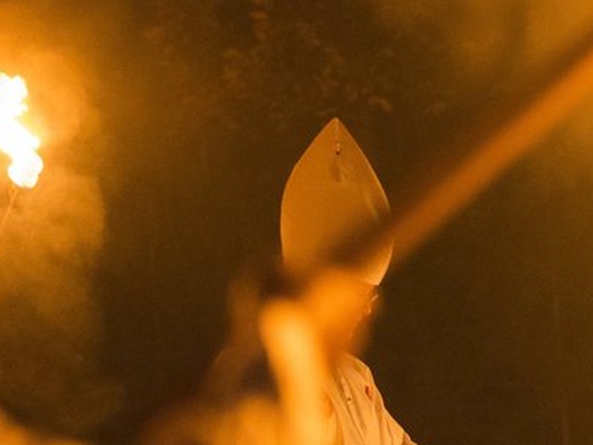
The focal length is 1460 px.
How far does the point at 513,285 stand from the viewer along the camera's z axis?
1046 cm

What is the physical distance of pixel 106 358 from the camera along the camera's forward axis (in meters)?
10.9

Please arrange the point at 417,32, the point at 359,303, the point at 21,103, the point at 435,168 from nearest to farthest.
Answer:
the point at 435,168
the point at 359,303
the point at 21,103
the point at 417,32

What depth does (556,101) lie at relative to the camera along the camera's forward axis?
2.03 metres

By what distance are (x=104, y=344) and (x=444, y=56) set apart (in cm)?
327

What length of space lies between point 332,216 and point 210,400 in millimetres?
3236

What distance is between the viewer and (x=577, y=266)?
10.3 meters

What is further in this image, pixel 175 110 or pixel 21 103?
pixel 175 110

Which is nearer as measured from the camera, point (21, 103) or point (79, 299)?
point (21, 103)

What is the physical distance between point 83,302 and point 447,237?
2.72 metres

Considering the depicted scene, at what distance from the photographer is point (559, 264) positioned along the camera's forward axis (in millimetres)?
10383

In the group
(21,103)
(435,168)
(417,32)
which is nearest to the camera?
(435,168)

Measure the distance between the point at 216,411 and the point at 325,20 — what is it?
875 centimetres

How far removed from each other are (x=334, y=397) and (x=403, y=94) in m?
5.63

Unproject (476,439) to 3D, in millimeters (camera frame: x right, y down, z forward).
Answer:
(1290, 1561, 10424)

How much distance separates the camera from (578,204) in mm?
10279

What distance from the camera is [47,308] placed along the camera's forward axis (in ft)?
35.5

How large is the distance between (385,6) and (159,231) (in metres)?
2.33

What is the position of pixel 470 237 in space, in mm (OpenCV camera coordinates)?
(1237, 108, 10413)

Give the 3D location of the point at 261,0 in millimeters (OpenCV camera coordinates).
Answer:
(-241, -1541, 10267)

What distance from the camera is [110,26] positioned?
34.6ft

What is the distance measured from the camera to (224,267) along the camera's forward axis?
1067 cm

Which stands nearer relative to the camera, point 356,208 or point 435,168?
point 435,168
